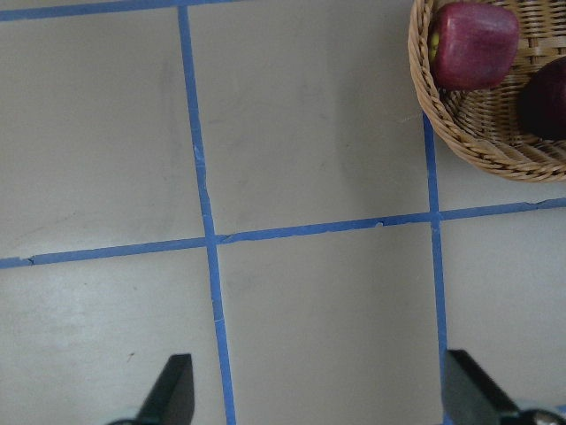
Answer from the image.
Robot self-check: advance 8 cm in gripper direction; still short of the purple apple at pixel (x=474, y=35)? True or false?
True
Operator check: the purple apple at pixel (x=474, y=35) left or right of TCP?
Right
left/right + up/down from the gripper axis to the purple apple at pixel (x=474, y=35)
14.6 cm right; 18.4 cm up
